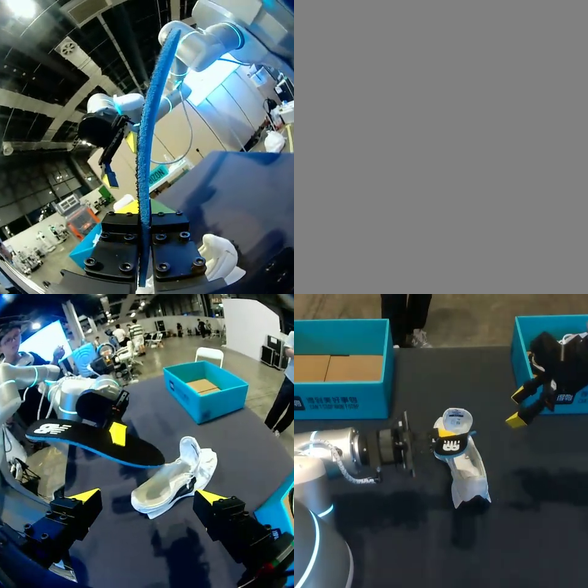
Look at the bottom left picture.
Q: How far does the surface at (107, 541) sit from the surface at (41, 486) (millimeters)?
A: Approximately 1979 millimeters.
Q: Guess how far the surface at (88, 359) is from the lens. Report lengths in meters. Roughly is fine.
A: Maybe 2.35 meters.
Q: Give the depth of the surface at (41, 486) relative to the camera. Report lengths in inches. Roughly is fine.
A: I'd say 57 inches.
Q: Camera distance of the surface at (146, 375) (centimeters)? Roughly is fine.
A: It's roughly 286 centimeters from the lens.
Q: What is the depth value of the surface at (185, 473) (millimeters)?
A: Roughly 301 millimeters from the viewpoint.
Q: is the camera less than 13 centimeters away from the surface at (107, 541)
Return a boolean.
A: False
